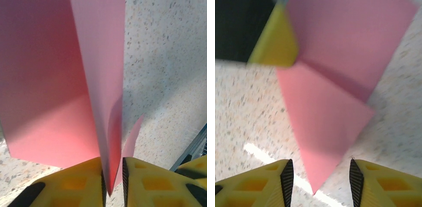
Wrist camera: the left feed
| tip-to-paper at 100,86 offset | left by 1.2 centimetres, up by 2.5 centimetres and forward by 5.5 centimetres |
